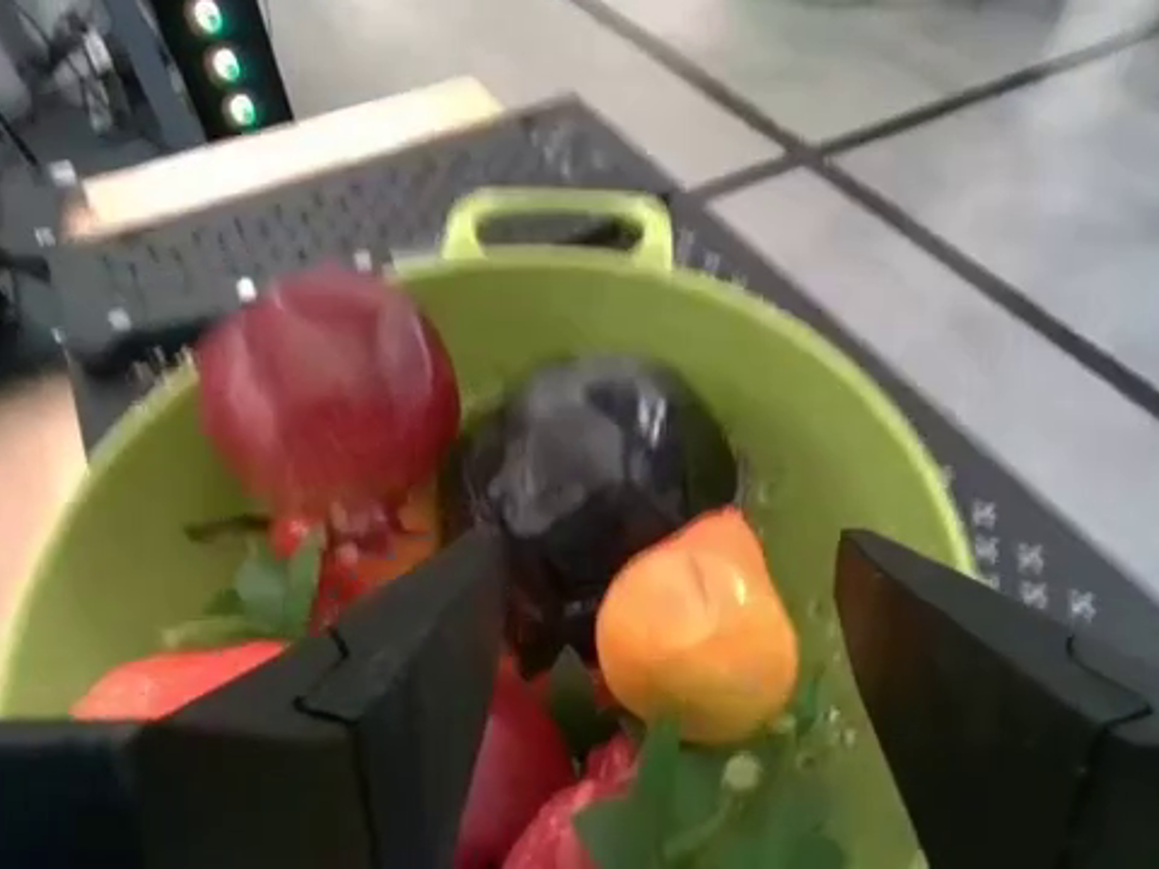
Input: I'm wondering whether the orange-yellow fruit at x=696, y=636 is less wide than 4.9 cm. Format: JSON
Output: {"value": true}
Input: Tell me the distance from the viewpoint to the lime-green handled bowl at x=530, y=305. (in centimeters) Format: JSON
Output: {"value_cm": 17.9}
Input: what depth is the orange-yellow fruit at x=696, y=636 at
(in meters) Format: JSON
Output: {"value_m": 0.114}
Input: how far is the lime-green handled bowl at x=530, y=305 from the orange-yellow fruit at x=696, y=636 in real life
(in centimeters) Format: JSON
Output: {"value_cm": 9.3}
